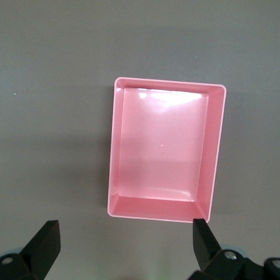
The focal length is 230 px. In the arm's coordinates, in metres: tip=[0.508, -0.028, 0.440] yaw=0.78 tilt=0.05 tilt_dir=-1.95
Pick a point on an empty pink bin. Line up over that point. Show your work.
Empty pink bin: pixel (160, 146)
Where the gripper would land: (143, 140)
Offset right in the picture ≈ 0.047 m
Offset up in the picture ≈ -0.015 m
Picture right, in the arm's axes = (cos(yaw), sin(yaw)) = (cos(0.78), sin(0.78)) = (0.711, 0.703)
Picture up, in the arm's axes = (-sin(yaw), cos(yaw)) = (-0.703, 0.711)
Move = offset right * picture right + offset up * picture up = 0.047 * (0.711, 0.703) + (-0.015) * (-0.703, 0.711) = (0.044, 0.022) m
Target = tip + move = (0.508, -0.028) + (0.044, 0.022) = (0.552, -0.006) m
Length of the move = sqrt(0.044^2 + 0.022^2) = 0.049 m
Lined up before moving (within 0.02 m)? 0.049 >= 0.02, so no
